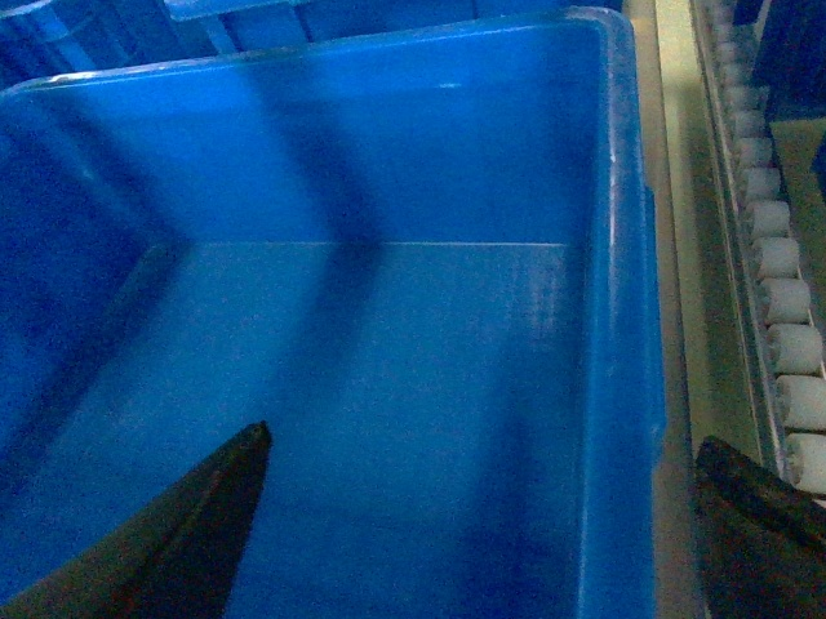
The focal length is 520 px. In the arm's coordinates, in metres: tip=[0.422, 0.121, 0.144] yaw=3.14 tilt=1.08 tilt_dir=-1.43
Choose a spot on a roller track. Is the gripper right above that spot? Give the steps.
Roller track: at (782, 297)
Spot straight below the gripper: (541, 556)
Offset right in the image: about 0.169 m
Offset up in the image: about 0.157 m
Image right, in the arm's axes = (cos(yaw), sin(yaw)) = (cos(3.14), sin(3.14)) = (-1.000, 0.002)
Image up, in the arm's axes = (-sin(yaw), cos(yaw)) = (-0.002, -1.000)
Move = offset right * image right + offset up * image up = 0.169 * (-1.000, 0.002) + 0.157 * (-0.002, -1.000) = (-0.169, -0.157) m
Goal = tip + move = (0.422, 0.121) + (-0.169, -0.157) = (0.253, -0.036) m
Length of the move = sqrt((-0.169)^2 + (-0.157)^2) = 0.231 m
Lined up (within 0.02 m)? 0.231 >= 0.02, so no
